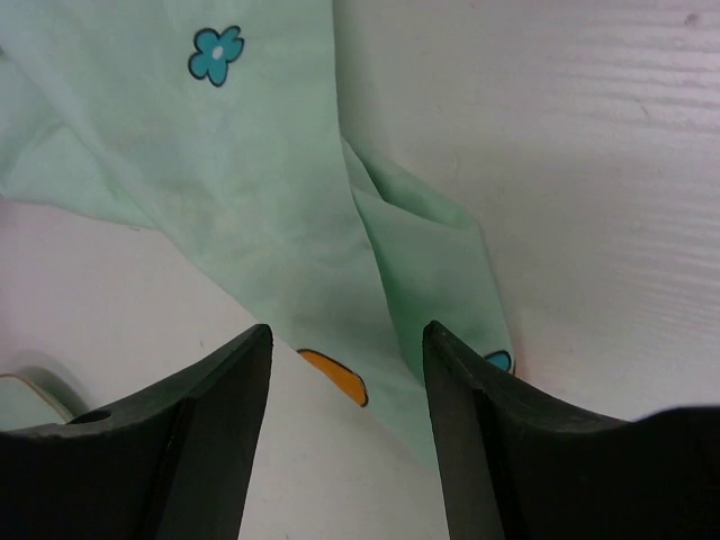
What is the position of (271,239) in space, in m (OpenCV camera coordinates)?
(-0.034, -0.013, 0.168)

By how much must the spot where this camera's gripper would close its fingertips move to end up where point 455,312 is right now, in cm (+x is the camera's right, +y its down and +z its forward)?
(3.8, -0.5, 0.9)

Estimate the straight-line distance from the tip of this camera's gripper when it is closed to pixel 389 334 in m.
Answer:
0.020

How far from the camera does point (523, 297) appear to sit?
0.538ft

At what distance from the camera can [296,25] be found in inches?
5.92

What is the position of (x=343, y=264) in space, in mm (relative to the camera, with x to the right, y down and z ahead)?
(-7, -3, 161)

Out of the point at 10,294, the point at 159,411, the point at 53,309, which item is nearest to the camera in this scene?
the point at 159,411

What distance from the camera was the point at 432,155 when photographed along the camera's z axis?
16.9 centimetres

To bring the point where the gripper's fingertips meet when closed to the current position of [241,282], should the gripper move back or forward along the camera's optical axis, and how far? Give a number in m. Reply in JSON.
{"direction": "forward", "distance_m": 0.027}

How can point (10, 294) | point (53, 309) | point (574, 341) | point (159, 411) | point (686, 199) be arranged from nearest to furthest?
point (159, 411) → point (686, 199) → point (574, 341) → point (53, 309) → point (10, 294)

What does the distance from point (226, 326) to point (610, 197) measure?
19.6 centimetres

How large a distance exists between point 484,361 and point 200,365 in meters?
0.067

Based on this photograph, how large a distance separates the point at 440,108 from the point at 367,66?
0.116ft

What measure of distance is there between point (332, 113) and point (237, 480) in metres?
0.116

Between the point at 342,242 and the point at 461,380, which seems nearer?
the point at 461,380

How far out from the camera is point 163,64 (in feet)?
0.534

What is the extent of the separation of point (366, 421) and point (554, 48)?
0.172m

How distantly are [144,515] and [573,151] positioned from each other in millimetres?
150

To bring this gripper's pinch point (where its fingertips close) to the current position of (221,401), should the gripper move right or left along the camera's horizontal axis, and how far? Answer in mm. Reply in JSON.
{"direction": "left", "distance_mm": 25}

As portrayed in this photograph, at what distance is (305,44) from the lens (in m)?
0.150

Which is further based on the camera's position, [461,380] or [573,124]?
[573,124]

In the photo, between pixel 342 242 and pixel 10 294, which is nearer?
pixel 342 242

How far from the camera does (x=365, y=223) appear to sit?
15.7 centimetres

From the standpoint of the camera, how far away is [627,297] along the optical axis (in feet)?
0.484

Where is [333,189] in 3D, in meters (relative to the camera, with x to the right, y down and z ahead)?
(-0.010, -0.029, 0.156)

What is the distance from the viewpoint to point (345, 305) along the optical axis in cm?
16.5

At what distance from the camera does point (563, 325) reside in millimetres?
160
